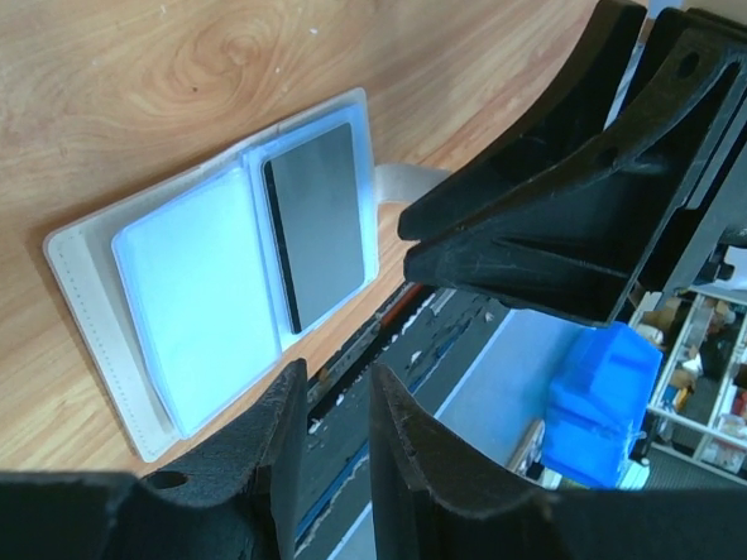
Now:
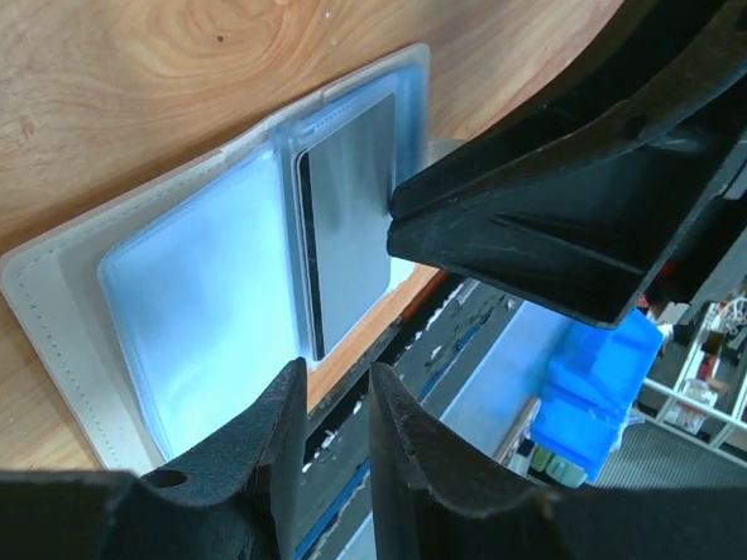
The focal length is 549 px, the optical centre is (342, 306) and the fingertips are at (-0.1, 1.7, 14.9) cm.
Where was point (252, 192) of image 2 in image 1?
[227, 197]
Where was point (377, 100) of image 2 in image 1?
[326, 130]
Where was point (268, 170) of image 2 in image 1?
[239, 180]
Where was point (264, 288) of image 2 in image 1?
[242, 274]
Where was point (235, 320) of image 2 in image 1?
[221, 292]
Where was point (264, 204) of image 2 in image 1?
[238, 206]
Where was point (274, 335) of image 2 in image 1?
[252, 309]
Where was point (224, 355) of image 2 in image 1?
[211, 326]
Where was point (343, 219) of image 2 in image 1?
[307, 219]
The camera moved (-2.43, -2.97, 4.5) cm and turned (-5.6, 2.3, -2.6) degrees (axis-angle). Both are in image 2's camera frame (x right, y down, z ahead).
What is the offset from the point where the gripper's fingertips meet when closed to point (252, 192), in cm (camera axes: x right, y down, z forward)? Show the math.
In image 1: (227, 197)
Lens distortion: small
With the camera's turn undone = (227, 197) rotated by (5.6, -2.3, 2.6) degrees = (207, 133)
Disparity in y = 133 - 192 = -59 px
Pixels from centre = 133 - 306 = -173 px
Depth = (focal length · move down - pixels from centre · move ahead) / disparity = (549 · (-2.97) - (-173) · 4.5) / (-59) = (-1630.53 - (-778.5)) / (-59) = -852.03 / (-59) = 14.4 cm
Right of the camera = (x - centre x) · depth / focal length = (252 - 342) · 14.4 / 549 = -2.4 cm
Down from the camera = (y - centre y) · depth / focal length = (192 - 306) · 14.4 / 549 = -3.0 cm
Offset = (right, down, depth) - fingertips = (-2.4, -3.0, 14.4) - (-0.1, 1.7, 14.9) = (-2.3, -4.7, -0.5) cm
Between the fingers? no
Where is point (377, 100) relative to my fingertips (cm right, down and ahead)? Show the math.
In image 1: (326, 130)
Lens distortion: small
With the camera's turn undone = (326, 130) rotated by (5.6, -2.3, 2.6) degrees = (312, 67)
Disparity in x = 312 - 377 = -65 px
Pixels from centre = 312 - 342 = -30 px
Depth = (focal length · move right - pixels from centre · move ahead) / disparity = (549 · (-2.43) - (-30) · 4.5) / (-65) = (-1334.07 - (-135)) / (-65) = -1199.07 / (-65) = 18.4 cm
Right of the camera = (x - centre x) · depth / focal length = (377 - 342) · 18.4 / 549 = 1.2 cm
Down from the camera = (y - centre y) · depth / focal length = (100 - 306) · 18.4 / 549 = -6.9 cm
Offset = (right, down, depth) - fingertips = (1.2, -6.9, 18.4) - (-0.1, 1.7, 14.9) = (1.3, -8.6, 3.5) cm
Between the fingers? no
